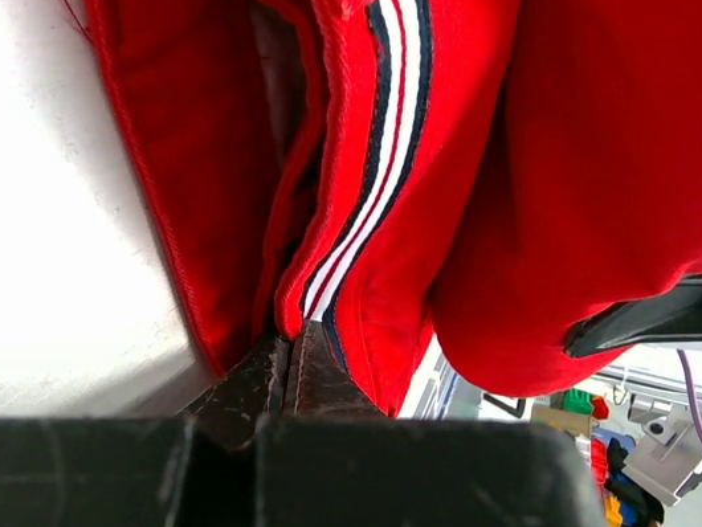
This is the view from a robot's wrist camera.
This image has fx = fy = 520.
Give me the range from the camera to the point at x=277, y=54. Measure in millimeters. 116
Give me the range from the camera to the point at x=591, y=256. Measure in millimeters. 138
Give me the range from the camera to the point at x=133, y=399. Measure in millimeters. 102
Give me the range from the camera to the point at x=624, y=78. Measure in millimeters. 114
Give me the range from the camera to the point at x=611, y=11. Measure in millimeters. 110
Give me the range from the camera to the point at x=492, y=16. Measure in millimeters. 113
